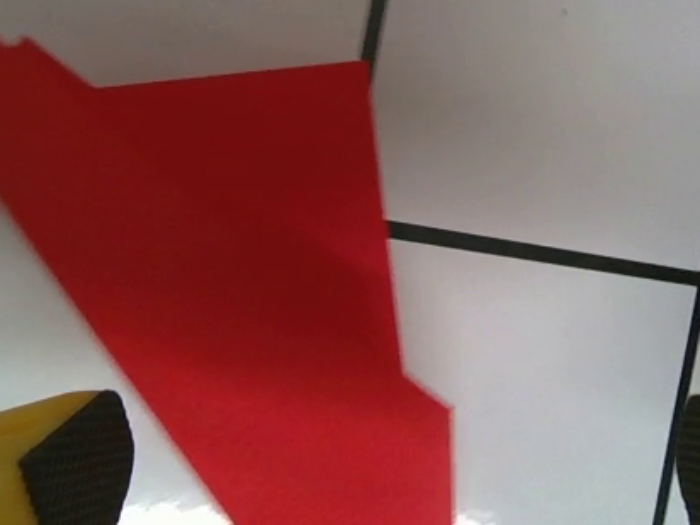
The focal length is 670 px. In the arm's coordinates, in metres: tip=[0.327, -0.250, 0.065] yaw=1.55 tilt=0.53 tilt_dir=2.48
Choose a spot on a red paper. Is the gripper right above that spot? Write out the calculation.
Red paper: at (203, 213)
Going straight down, the gripper lands at: (319, 329)
Gap right in the picture ≈ -0.024 m
Gap up in the picture ≈ 0.026 m
Picture right, in the arm's axes = (cos(yaw), sin(yaw)) = (cos(1.55), sin(1.55)) = (0.021, 1.000)
Picture up, in the arm's axes = (-sin(yaw), cos(yaw)) = (-1.000, 0.021)
Move = gap right · picture right + gap up · picture up = -0.024 · (0.021, 1.000) + 0.026 · (-1.000, 0.021) = (-0.027, -0.023) m
Target = tip + move = (0.327, -0.250) + (-0.027, -0.023) = (0.300, -0.273) m
Distance to move = √((-0.027)² + (-0.023)²) = 0.035 m
Lined up (within 0.02 m)? 0.035 ≥ 0.02, so no
